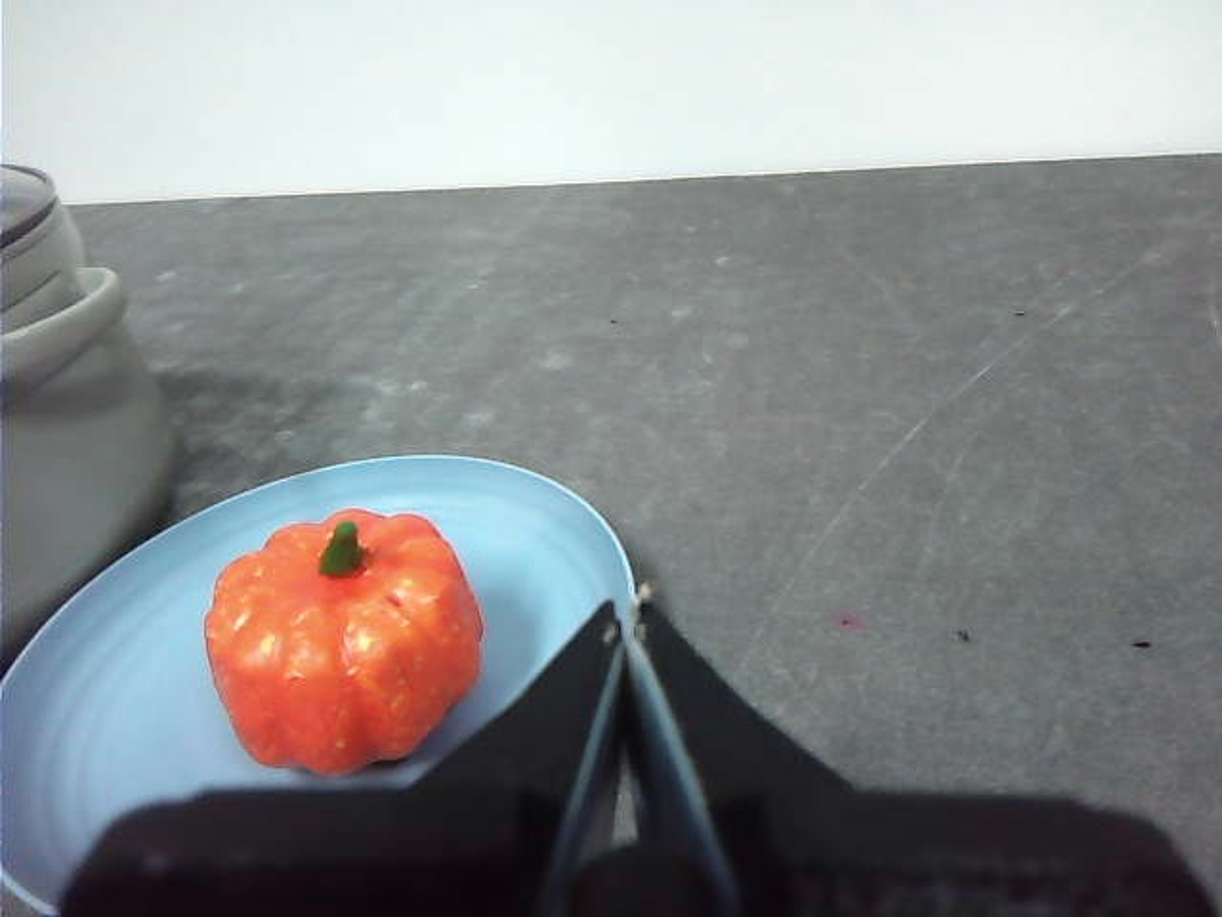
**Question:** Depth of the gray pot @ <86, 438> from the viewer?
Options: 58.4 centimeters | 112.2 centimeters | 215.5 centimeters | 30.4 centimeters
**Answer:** 30.4 centimeters

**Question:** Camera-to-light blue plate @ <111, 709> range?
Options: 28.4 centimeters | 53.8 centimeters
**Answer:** 28.4 centimeters

